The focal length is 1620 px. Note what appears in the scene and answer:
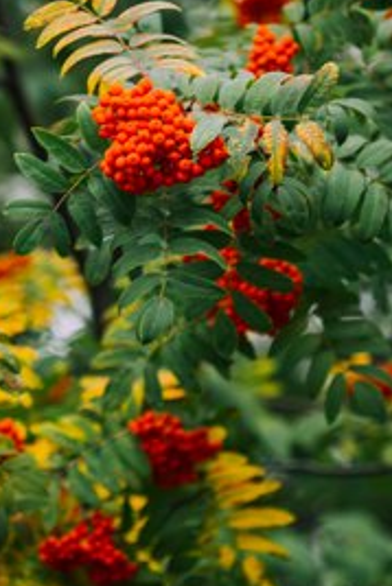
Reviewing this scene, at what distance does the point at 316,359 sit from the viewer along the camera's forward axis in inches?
120

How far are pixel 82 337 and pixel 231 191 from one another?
43.8 inches

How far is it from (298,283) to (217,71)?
0.40 m

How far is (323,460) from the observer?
4.53 meters

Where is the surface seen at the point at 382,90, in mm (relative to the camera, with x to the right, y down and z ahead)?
(371, -403, 3228)

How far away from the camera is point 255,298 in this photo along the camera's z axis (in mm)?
2810

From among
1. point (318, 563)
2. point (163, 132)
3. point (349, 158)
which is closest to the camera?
point (163, 132)

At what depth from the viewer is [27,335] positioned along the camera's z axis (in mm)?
3958

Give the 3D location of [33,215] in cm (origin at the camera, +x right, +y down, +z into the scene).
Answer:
(-25, -12, 252)

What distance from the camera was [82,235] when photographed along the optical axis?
252 centimetres

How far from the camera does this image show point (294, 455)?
5.40m

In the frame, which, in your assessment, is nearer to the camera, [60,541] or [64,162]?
[64,162]

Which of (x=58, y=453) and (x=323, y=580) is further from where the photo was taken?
(x=323, y=580)

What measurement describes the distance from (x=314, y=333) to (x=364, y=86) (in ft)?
1.59

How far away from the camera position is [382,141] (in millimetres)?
2737

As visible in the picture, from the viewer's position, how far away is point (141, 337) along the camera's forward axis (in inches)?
97.5

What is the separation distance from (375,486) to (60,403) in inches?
81.3

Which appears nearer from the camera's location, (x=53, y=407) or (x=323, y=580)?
(x=53, y=407)

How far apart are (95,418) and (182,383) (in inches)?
13.5

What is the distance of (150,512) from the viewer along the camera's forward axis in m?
3.19

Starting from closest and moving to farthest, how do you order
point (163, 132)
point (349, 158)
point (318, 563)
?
point (163, 132) → point (349, 158) → point (318, 563)

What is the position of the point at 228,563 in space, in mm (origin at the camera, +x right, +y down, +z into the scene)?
(64, 533, 3257)

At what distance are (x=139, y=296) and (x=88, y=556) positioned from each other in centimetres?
73
